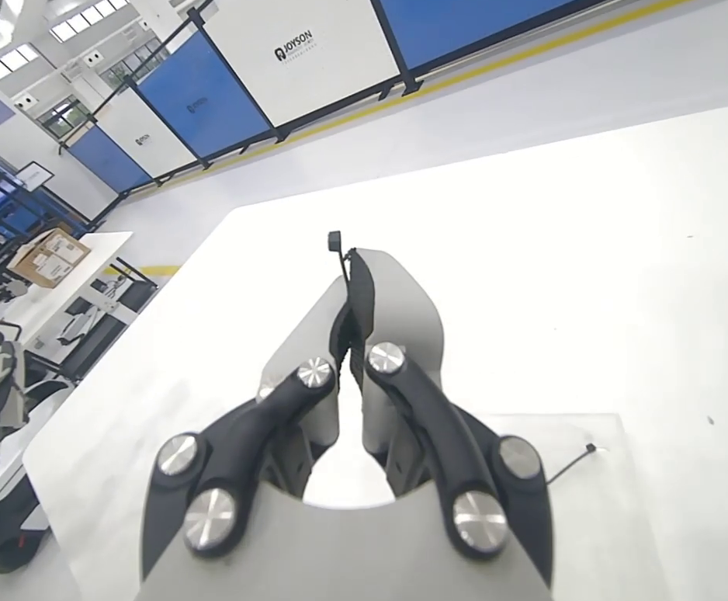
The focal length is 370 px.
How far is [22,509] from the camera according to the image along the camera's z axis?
1.42 metres

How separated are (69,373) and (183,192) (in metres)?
1.99

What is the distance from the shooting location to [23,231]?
341.2cm

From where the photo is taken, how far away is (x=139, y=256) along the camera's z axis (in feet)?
9.72

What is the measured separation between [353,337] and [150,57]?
13.108 ft

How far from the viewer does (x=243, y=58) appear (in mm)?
2582

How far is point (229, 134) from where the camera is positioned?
10.640 ft

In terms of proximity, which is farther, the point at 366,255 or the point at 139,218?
the point at 139,218

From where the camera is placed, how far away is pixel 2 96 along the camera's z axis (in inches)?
145.29

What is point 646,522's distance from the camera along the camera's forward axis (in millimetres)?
187

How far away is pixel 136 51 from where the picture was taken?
466.6cm

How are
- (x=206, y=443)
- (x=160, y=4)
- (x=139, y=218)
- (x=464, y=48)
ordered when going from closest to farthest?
(x=206, y=443)
(x=464, y=48)
(x=139, y=218)
(x=160, y=4)

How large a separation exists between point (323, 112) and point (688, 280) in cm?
297.8

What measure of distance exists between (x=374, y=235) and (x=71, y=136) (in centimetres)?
556.6

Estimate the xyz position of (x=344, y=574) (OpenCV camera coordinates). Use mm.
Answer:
(-3, 41, 54)

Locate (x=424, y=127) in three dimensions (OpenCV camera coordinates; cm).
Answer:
(34.5, -96.2, 188.3)

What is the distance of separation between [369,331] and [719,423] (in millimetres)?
220

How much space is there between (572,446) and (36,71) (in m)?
6.93

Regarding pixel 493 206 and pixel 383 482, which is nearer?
pixel 383 482

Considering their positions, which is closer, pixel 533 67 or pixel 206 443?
pixel 206 443

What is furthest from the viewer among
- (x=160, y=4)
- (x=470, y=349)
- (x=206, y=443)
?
(x=160, y=4)

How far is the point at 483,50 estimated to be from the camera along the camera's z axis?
201.8cm

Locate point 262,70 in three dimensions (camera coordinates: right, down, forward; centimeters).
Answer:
(-77.8, -181.2, 260.5)
